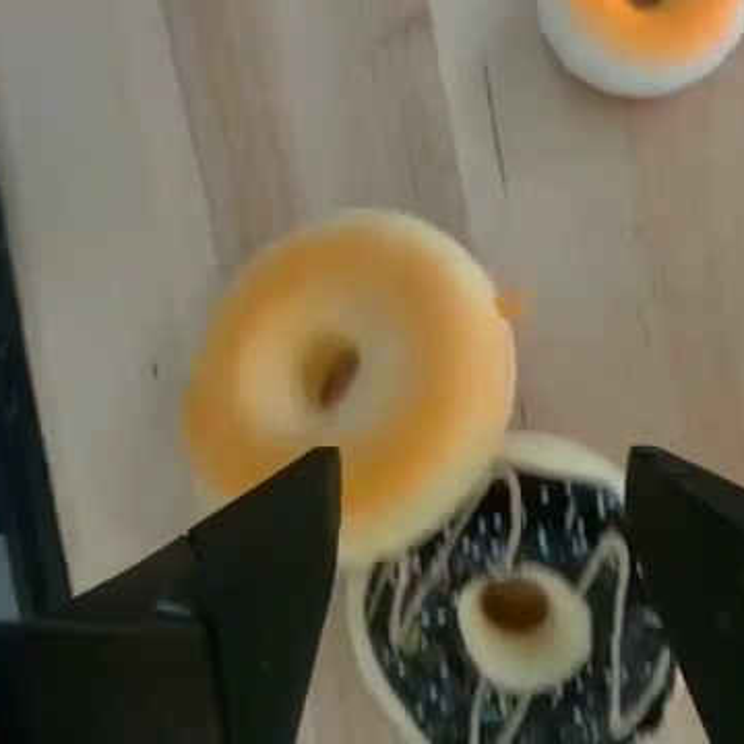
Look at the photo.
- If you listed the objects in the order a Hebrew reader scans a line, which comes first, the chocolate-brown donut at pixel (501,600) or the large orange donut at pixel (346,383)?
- the chocolate-brown donut
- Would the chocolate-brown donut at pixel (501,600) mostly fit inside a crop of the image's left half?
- no
